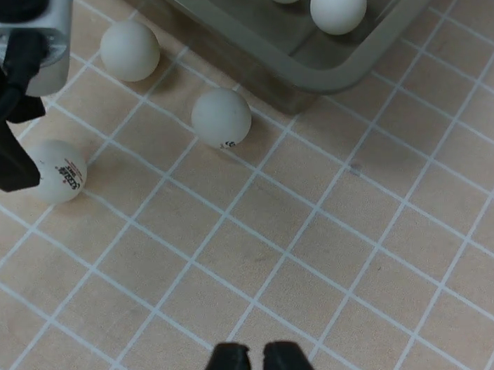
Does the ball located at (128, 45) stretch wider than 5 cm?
no
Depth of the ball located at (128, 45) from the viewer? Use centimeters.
approximately 41.9 cm
